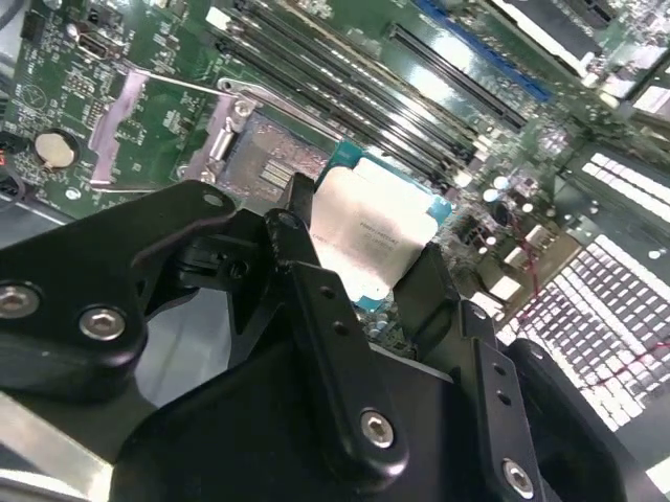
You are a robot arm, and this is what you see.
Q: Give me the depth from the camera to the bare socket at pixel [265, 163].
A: around 23.8 cm
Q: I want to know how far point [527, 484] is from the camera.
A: around 6.7 cm
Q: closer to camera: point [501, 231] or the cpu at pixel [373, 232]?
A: the cpu at pixel [373, 232]
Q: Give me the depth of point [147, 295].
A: around 8.9 cm
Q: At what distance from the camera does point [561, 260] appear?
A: around 24.1 cm
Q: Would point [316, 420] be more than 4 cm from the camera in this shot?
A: yes
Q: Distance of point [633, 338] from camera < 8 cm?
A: no
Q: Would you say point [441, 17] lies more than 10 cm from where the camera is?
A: yes
